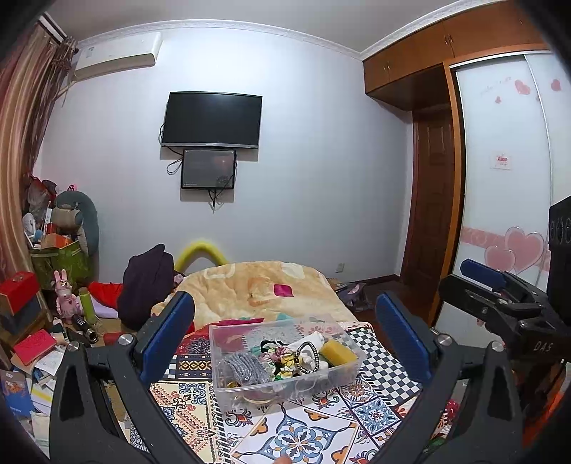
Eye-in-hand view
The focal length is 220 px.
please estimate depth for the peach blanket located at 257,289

about 90.6 centimeters

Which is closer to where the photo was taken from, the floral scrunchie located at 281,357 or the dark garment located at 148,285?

the floral scrunchie

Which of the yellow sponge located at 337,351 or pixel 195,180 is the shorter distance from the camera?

the yellow sponge located at 337,351

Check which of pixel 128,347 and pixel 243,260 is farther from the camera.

pixel 243,260

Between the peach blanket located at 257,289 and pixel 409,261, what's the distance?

about 207.4 centimeters

